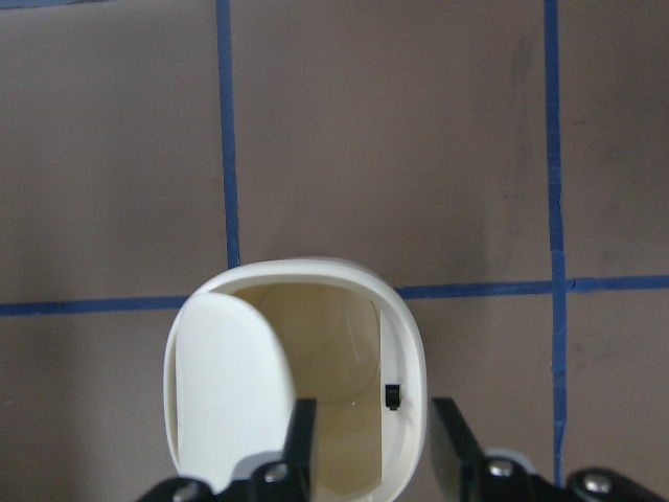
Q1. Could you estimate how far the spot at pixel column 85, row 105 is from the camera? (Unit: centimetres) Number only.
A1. 39.0

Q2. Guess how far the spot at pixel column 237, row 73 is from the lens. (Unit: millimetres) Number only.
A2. 383

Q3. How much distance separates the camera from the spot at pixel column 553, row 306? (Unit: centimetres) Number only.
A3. 38.1

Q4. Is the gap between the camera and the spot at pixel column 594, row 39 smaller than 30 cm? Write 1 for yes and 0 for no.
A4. 0

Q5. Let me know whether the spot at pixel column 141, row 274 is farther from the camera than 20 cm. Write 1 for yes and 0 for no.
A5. 1

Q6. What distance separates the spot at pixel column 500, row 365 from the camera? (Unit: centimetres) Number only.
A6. 38.5

